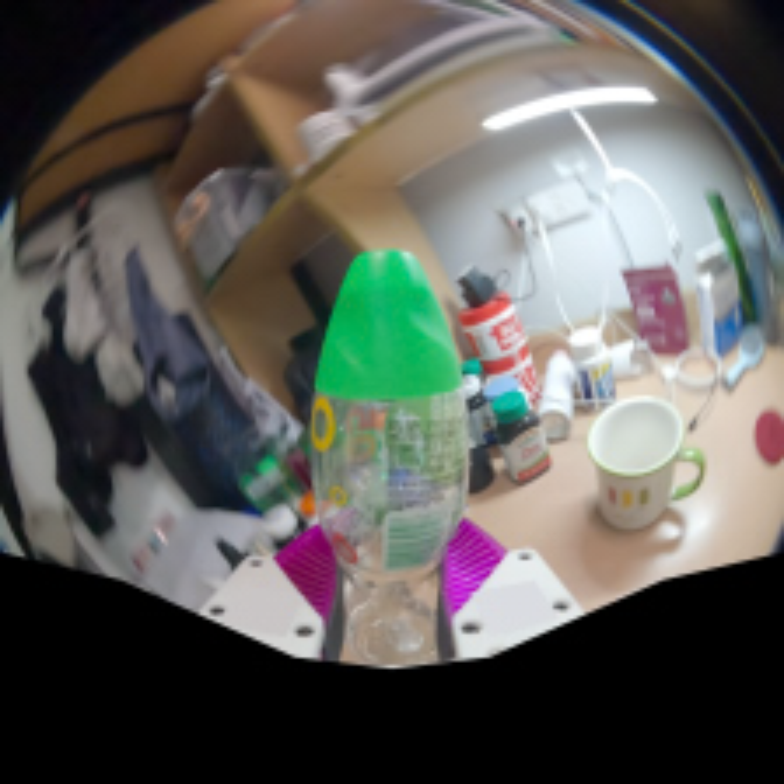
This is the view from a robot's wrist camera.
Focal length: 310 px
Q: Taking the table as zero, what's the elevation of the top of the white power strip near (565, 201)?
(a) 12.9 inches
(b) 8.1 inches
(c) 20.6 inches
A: a
